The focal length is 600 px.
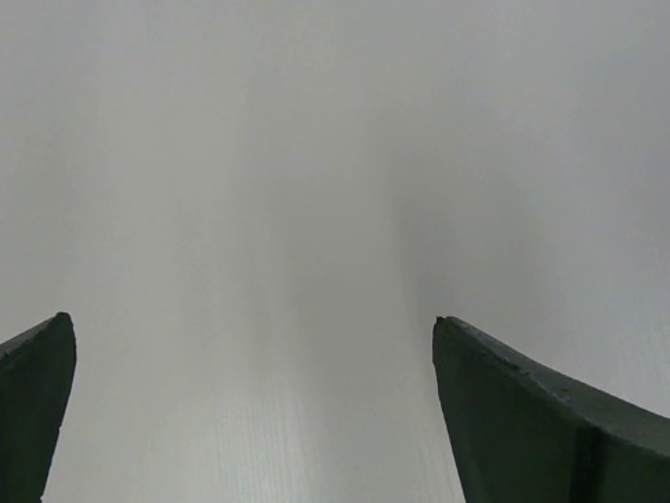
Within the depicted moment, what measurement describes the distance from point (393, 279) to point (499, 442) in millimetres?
185

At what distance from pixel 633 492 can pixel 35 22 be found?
49.7 cm

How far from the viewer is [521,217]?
276 millimetres

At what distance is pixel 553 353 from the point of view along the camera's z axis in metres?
0.263

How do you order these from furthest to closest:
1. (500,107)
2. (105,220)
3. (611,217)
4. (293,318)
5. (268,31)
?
1. (105,220)
2. (268,31)
3. (293,318)
4. (500,107)
5. (611,217)

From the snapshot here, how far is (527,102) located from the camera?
0.282 metres

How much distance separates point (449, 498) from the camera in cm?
27.2

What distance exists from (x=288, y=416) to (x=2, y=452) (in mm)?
216

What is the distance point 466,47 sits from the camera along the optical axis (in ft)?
0.973

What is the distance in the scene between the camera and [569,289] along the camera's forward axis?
0.264 metres

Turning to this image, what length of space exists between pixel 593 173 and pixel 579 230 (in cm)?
2.5

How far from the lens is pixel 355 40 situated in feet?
1.054

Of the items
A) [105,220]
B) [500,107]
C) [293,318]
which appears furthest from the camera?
[105,220]

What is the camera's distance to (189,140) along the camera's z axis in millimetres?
359

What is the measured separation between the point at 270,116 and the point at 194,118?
0.055 m

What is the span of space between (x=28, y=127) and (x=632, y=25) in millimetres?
388

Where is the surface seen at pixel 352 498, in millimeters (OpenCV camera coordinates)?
(8, 118, 289)

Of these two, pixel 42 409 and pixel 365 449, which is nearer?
pixel 42 409

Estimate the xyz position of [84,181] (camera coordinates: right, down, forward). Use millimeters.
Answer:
(-171, -48, 391)

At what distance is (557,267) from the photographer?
0.267m

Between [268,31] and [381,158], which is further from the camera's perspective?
[268,31]

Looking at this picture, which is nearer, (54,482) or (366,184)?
(366,184)

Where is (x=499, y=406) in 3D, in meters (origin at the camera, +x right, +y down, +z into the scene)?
(0.029, 0.028, 0.111)
